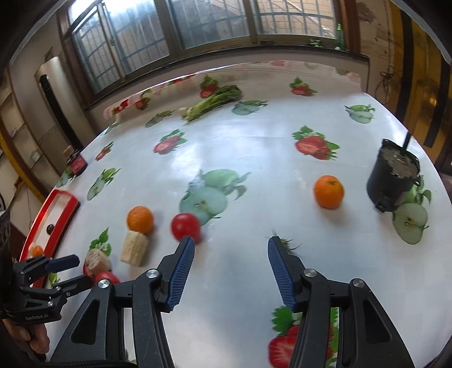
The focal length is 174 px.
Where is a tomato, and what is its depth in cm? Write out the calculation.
Location: (186, 227)
Endpoints: (170, 225), (201, 230)
Size in the image = sqrt((201 - 170)^2 + (230 - 225)^2) = 31 px
True size ≈ 3.1 cm
Depth = focal length * true size / size in the image = 174 * 3.1 / 31 = 17.4 cm
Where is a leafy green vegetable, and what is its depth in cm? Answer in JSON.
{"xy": [213, 102], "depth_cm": 38.1}
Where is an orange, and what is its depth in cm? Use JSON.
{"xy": [329, 191], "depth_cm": 15.5}
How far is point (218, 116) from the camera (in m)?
0.354
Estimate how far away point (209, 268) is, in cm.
15.6
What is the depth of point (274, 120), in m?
0.302
